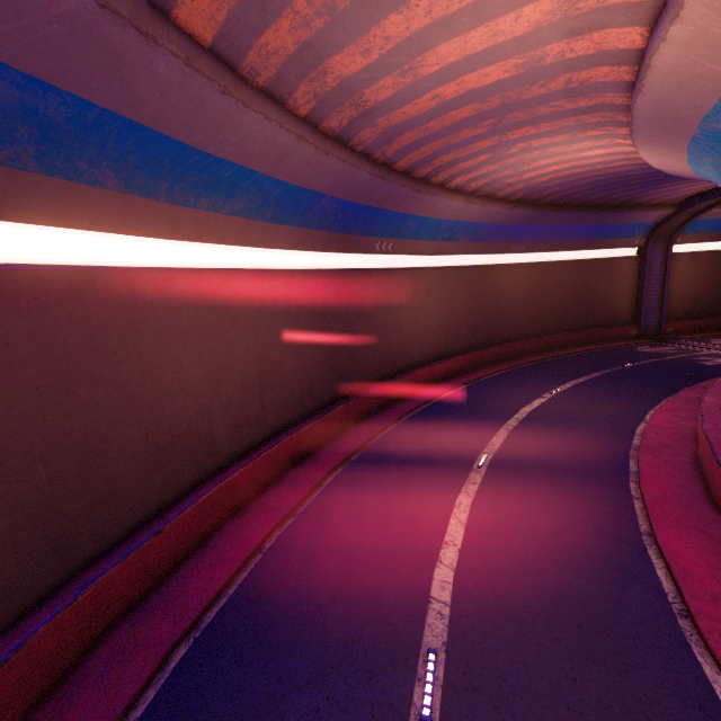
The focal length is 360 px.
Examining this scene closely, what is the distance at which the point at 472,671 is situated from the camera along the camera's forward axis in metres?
6.52

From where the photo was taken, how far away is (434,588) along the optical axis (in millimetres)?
8336

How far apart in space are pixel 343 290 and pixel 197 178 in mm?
9141

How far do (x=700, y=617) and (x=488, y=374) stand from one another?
19125 mm

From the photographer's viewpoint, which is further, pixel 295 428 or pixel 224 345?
pixel 295 428

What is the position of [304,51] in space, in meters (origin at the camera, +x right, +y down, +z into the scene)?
(-1.19, -6.59, 7.68)

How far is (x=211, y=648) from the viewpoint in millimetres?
7312

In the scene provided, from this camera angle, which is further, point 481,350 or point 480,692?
point 481,350

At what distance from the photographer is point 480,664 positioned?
6645 millimetres

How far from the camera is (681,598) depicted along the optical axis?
7.64 m

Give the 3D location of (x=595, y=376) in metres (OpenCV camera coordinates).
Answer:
(15.36, 1.07, 23.58)

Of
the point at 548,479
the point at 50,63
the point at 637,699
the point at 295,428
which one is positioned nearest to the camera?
the point at 50,63

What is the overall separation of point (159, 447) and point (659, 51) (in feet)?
46.6

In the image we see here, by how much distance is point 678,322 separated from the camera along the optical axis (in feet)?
113

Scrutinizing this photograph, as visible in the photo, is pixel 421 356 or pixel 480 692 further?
pixel 421 356

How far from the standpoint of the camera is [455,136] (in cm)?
1327

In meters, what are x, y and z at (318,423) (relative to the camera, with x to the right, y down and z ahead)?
(-1.84, 2.73, 15.73)

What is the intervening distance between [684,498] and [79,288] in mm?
16778

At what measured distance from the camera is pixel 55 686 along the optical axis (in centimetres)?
666

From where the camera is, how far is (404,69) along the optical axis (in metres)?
8.84

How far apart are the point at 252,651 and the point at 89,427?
19.0ft

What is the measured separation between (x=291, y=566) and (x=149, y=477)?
4.33 meters

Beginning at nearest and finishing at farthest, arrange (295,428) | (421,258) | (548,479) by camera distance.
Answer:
(548,479) < (295,428) < (421,258)
